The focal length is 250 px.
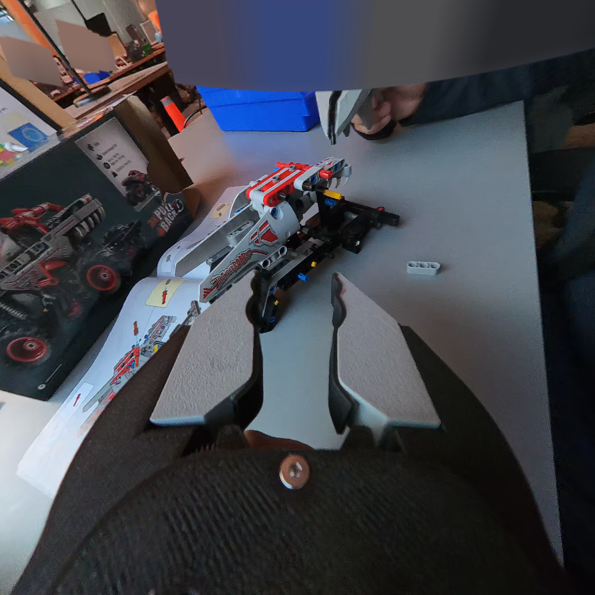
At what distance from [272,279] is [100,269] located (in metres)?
0.198

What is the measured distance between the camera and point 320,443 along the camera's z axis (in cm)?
15.2

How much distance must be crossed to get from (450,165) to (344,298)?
269mm

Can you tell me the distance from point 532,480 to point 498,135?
0.339 meters

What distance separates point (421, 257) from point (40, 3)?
7595 millimetres

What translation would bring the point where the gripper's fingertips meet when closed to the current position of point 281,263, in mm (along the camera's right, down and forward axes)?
(-13, -13, 53)

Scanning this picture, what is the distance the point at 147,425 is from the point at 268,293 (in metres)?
0.138

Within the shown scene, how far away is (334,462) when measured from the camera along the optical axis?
0.168 feet

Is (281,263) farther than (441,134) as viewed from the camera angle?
No

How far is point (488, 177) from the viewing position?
24.9 centimetres

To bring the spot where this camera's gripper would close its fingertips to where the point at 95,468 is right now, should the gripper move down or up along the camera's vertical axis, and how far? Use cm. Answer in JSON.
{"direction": "down", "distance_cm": 5.2}

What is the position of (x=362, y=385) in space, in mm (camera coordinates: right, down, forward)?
(18, 25, 71)

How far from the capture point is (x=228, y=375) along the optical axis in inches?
2.92

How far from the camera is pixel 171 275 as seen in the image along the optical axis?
0.288 metres

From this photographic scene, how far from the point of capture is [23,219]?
0.206 meters

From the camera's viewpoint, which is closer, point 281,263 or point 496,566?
point 496,566

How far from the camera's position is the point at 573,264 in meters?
0.191

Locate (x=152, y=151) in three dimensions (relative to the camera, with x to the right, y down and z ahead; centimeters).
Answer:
(-22.0, -22.1, 37.8)

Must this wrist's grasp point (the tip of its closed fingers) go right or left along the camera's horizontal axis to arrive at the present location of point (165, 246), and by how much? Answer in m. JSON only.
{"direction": "left", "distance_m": 0.173}

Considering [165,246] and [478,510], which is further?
[165,246]

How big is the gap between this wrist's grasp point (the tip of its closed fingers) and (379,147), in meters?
0.292

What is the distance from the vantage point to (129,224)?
282mm

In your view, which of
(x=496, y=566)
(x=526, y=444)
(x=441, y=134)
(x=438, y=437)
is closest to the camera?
(x=496, y=566)

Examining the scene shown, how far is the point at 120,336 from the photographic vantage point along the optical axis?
0.248 metres

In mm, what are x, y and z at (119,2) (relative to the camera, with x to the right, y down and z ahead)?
(-3102, -5143, 4349)

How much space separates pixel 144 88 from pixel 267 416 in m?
2.229

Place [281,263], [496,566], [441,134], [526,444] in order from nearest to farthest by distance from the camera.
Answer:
[496,566] → [526,444] → [281,263] → [441,134]
